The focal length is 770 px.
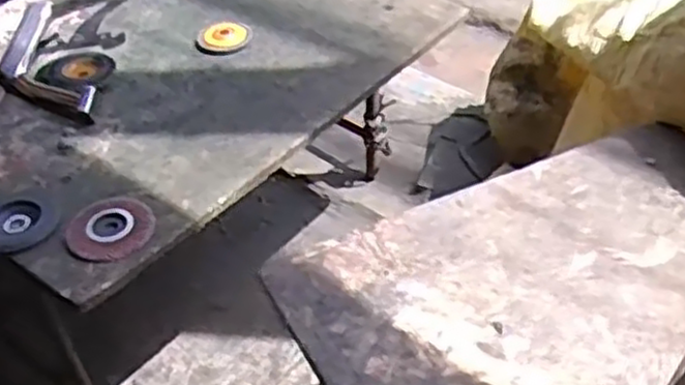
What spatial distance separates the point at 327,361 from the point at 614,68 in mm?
625

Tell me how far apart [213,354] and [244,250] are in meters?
0.21

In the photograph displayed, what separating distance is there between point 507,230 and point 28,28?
746 mm

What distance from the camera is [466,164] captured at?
149.5 centimetres

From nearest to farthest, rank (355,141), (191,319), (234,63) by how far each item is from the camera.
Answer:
1. (234,63)
2. (191,319)
3. (355,141)

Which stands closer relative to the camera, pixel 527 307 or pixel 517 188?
pixel 527 307

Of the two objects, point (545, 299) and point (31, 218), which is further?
point (31, 218)

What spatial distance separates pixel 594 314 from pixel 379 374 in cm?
23.0

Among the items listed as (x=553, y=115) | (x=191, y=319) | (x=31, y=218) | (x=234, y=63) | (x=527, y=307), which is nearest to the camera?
(x=527, y=307)

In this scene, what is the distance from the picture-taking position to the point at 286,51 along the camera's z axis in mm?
1153

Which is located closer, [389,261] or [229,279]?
[389,261]

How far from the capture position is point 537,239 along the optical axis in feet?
2.71

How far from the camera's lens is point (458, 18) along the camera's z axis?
1.20 m

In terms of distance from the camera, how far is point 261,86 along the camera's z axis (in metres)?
1.06

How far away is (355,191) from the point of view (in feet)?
4.87

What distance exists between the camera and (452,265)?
31.59 inches

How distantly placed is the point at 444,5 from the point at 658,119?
381mm

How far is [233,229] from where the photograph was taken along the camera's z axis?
1404mm

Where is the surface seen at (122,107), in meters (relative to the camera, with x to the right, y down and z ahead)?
(-0.298, -0.116, 1.043)

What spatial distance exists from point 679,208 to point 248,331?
2.258 ft

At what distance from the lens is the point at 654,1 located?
3.543 ft

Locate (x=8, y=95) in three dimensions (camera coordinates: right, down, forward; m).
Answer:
(-0.466, -0.135, 1.071)

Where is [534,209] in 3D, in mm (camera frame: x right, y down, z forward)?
(213, 19, 866)
